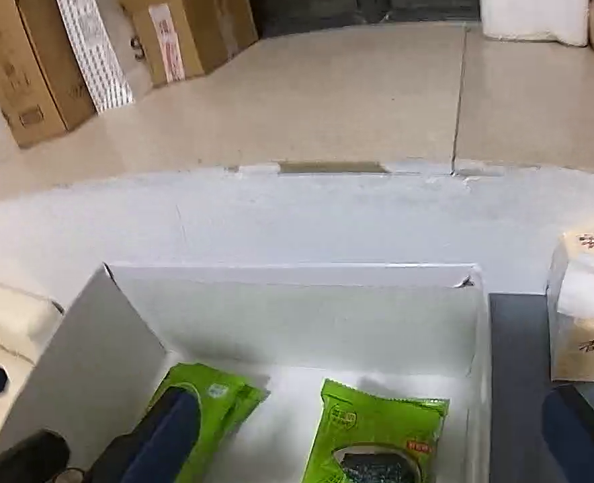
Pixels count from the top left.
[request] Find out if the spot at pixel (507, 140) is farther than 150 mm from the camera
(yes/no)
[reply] yes
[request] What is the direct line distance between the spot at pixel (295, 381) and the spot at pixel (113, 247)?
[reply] roughly 327 mm
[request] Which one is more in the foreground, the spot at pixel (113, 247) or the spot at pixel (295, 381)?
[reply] the spot at pixel (295, 381)
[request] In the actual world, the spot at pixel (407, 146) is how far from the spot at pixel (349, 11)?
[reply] roughly 573 mm
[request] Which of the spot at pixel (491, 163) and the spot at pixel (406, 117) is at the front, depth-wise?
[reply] the spot at pixel (491, 163)
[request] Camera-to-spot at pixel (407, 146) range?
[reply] roughly 312 mm
